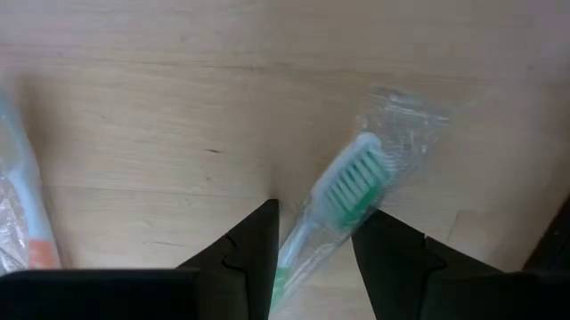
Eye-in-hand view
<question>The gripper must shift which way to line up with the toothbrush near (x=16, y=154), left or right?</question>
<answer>Left</answer>
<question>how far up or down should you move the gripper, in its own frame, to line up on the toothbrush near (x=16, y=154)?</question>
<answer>Up: 2.8 cm</answer>
